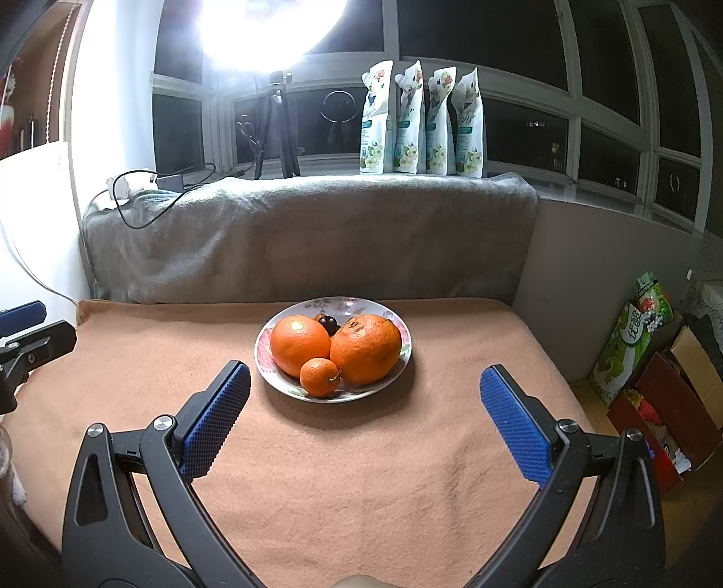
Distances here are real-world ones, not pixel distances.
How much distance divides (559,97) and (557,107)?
2.30 inches

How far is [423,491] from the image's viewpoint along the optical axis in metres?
0.17

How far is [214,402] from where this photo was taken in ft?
0.26

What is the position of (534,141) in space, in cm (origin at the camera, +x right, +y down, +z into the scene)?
(77.2, -65.0, 96.0)

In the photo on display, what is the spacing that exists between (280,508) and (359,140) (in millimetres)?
1147

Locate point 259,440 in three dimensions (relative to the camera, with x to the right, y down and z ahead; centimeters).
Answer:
(-9.8, 14.5, 21.9)

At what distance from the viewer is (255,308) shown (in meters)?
0.39

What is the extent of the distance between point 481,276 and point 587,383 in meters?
0.52

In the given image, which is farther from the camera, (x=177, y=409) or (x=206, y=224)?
(x=206, y=224)

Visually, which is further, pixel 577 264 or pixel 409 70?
pixel 409 70

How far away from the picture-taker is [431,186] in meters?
0.34

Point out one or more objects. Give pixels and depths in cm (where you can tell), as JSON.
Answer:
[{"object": "grey blanket", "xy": [307, 235], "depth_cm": 35.8}, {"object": "dark red small fruit", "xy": [329, 323]}, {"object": "green carton", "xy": [633, 334]}, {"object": "flowered plate", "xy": [271, 332]}, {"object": "tripod lamp", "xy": [285, 143], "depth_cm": 40.3}, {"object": "small mandarin", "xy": [320, 376], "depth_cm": 23.7}]

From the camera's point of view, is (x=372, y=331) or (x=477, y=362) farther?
(x=477, y=362)

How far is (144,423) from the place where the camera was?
0.695ft

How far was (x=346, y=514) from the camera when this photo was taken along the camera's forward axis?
0.16 m

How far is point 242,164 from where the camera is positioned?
1.04m

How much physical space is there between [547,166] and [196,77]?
5.166 ft

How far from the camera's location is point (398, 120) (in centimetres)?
46.4
